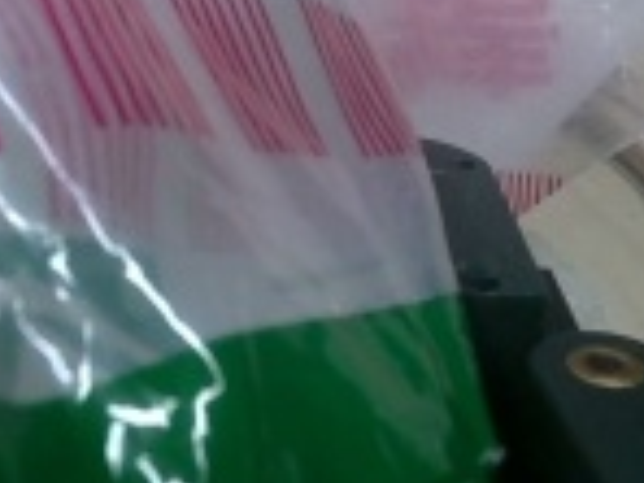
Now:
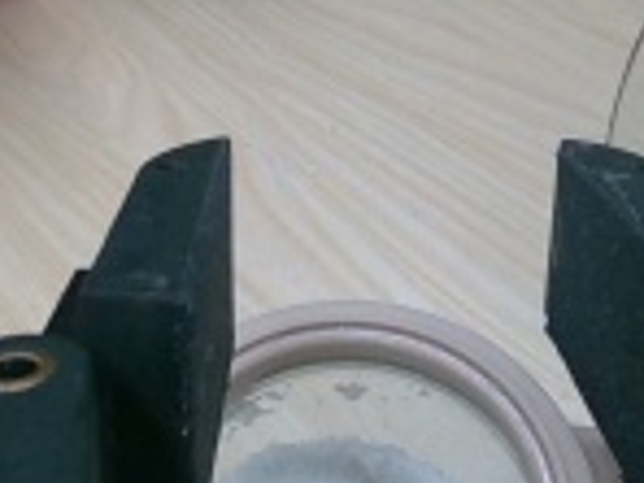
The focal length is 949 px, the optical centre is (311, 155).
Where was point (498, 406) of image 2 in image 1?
out of view
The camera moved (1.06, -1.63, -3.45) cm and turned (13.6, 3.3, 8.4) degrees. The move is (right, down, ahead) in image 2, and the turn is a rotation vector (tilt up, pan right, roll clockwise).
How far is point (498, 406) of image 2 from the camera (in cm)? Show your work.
In image 1: out of view, so can't triangulate
Estimated depth ≈ 16.1 cm
